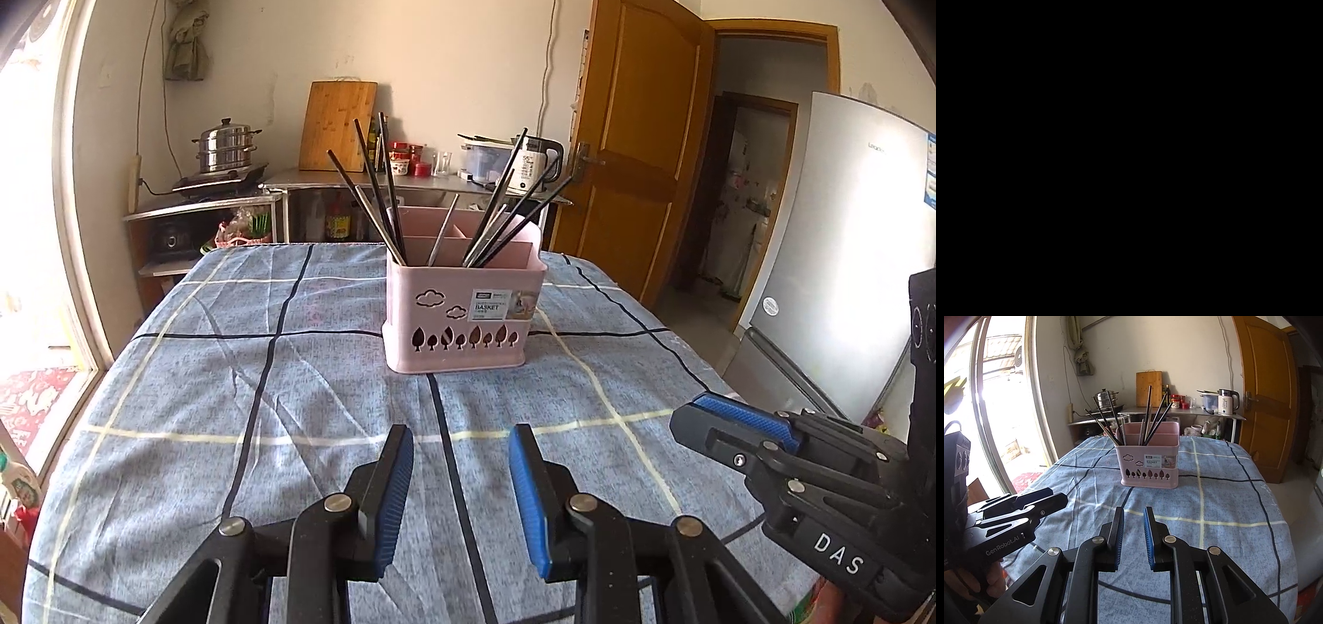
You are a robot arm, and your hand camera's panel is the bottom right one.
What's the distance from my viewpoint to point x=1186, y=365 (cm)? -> 120.0cm
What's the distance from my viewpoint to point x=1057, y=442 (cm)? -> 144.0cm
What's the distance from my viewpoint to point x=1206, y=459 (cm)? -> 44.5cm
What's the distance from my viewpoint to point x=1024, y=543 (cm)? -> 7.8cm
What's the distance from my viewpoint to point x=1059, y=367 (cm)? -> 114.3cm
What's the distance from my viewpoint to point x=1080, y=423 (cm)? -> 144.4cm
